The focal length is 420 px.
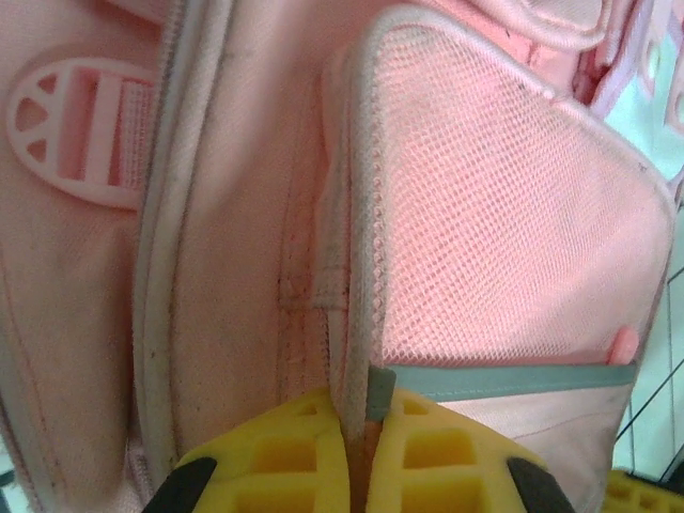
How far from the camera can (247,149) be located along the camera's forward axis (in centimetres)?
10.1

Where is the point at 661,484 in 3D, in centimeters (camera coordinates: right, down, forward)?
(15.5, 10.9, 20.2)

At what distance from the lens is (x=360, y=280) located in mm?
83

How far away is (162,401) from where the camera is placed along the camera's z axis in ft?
0.323

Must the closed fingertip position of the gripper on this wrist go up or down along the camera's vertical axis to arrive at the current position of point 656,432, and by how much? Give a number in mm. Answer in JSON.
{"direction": "down", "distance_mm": 137}

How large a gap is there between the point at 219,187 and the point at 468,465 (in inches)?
2.99

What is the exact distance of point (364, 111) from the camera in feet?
0.289

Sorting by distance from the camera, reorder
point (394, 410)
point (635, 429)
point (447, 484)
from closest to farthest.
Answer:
1. point (447, 484)
2. point (394, 410)
3. point (635, 429)

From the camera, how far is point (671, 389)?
0.433 metres

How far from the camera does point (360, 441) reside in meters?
0.072

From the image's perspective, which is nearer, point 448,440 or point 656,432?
point 448,440

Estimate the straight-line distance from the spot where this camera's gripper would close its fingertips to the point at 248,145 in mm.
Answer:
66

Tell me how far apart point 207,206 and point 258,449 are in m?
0.055

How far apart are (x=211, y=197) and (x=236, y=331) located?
33mm

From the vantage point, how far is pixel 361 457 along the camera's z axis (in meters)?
0.068

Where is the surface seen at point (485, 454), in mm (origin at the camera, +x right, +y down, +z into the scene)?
(23, 30, 65)

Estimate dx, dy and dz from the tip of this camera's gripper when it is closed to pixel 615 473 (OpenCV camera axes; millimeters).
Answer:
(135, 72, 113)

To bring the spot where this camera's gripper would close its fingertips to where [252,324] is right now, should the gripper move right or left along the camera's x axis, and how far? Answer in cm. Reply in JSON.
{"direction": "left", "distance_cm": 2.3}

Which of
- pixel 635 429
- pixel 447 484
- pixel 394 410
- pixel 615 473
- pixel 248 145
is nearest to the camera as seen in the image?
pixel 447 484

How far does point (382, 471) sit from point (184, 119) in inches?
3.11

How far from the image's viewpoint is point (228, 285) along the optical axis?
10.3 centimetres

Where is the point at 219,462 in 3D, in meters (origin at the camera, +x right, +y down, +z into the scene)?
(-0.018, 0.030, 0.063)

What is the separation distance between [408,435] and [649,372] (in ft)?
1.422

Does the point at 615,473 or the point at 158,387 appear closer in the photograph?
the point at 158,387

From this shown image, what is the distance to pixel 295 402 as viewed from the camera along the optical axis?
8.3cm

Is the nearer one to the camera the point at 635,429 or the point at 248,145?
the point at 248,145
